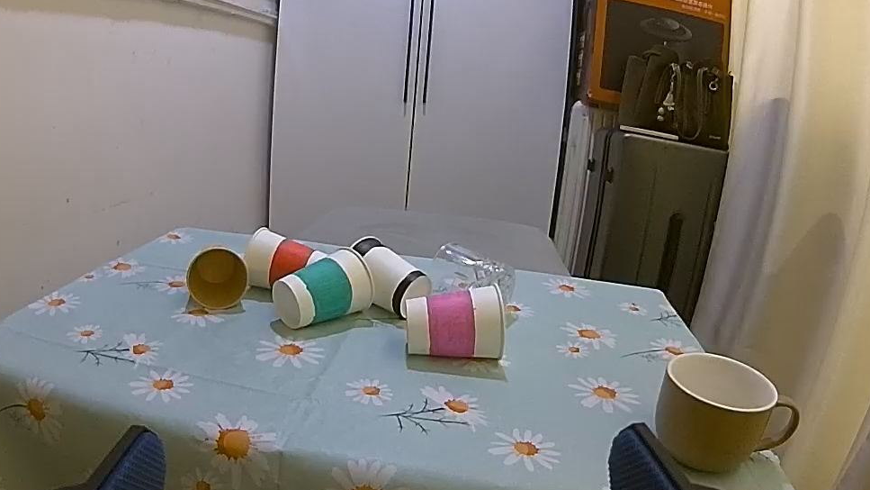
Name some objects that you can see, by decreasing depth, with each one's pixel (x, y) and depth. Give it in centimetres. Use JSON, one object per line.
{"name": "gray suitcase", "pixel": [660, 195], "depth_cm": 125.6}
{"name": "black handbag", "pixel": [664, 93], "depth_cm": 122.0}
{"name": "red paper cup", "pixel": [269, 256], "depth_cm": 64.2}
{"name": "clear plastic cup", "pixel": [470, 269], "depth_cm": 63.3}
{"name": "brown paper cup", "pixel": [217, 277], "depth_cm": 61.4}
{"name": "black striped paper cup", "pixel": [395, 281], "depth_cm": 60.9}
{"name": "red paper cup", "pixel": [470, 322], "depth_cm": 51.2}
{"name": "ceramic mug", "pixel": [713, 411], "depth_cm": 34.0}

